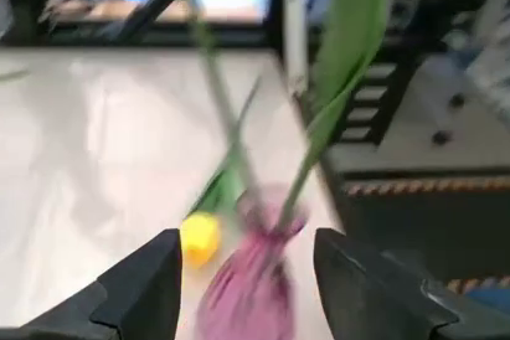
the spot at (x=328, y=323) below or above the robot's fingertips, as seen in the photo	below
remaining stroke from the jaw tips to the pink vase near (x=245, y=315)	107 mm
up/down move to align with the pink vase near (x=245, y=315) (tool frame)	down: 108 mm
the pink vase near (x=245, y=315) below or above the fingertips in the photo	below
